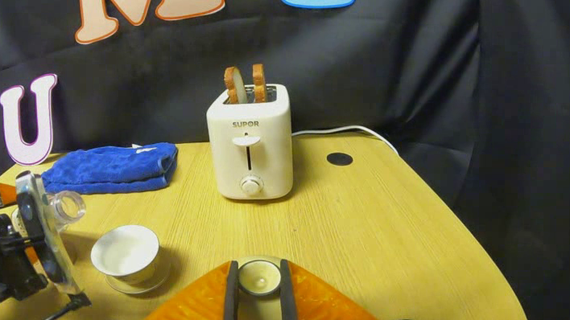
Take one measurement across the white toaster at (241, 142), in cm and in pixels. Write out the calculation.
Real size: about 11.4 cm
Edges: (210, 144), (291, 140)
Size in the image = sqrt((291 - 210)^2 + (144 - 140)^2) = 81 px
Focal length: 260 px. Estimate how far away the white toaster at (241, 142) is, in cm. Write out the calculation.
Depth = focal length * real size / size in the image = 260 * 11.4 / 81 = 36.6 cm
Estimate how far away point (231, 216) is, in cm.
37.6
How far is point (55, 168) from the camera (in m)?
0.459
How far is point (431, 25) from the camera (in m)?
0.443
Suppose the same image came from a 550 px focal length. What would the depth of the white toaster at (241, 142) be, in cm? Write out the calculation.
Depth = focal length * real size / size in the image = 550 * 11.4 / 81 = 77.4 cm
